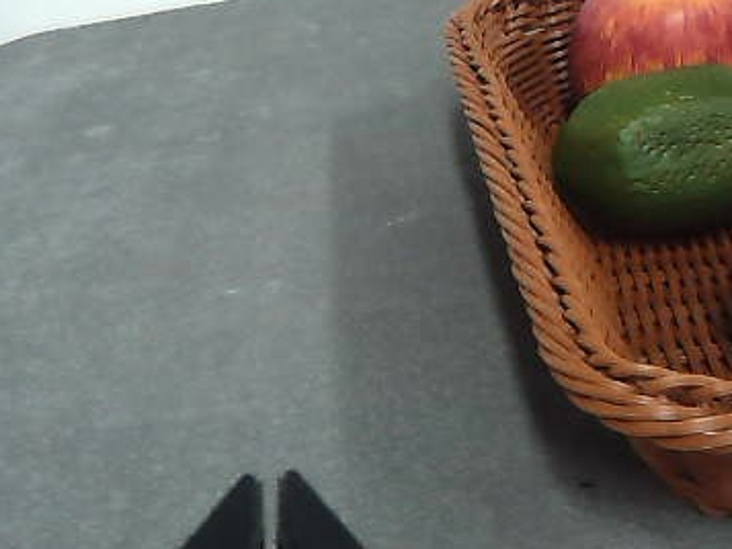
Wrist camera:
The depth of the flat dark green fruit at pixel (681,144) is 318 mm.
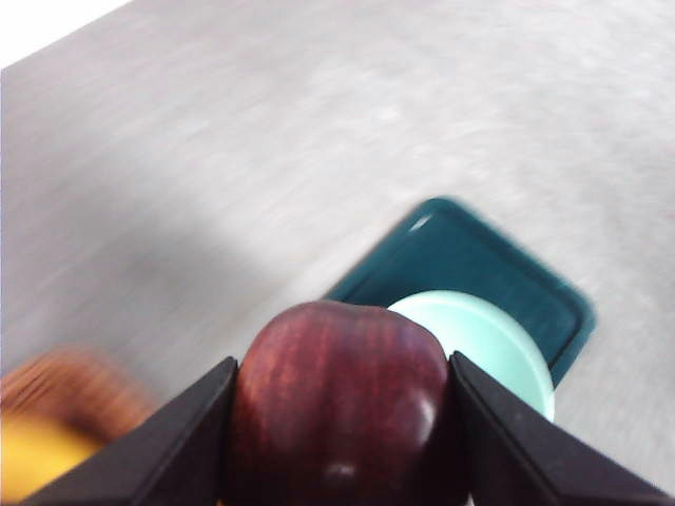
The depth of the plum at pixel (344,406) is 89 mm.
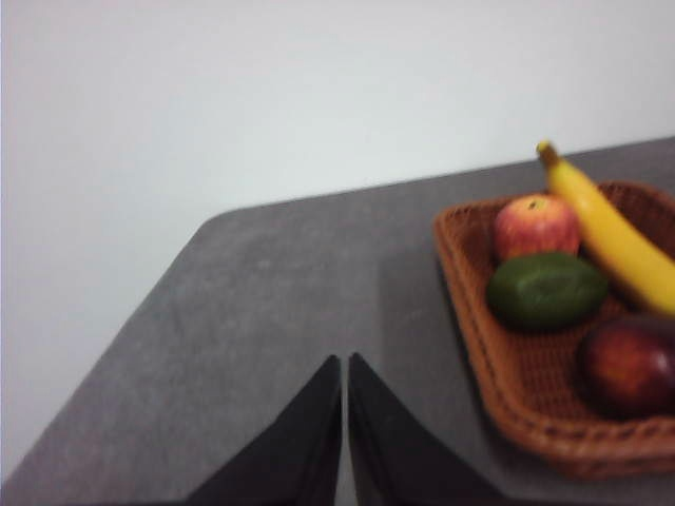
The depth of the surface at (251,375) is 390 mm.
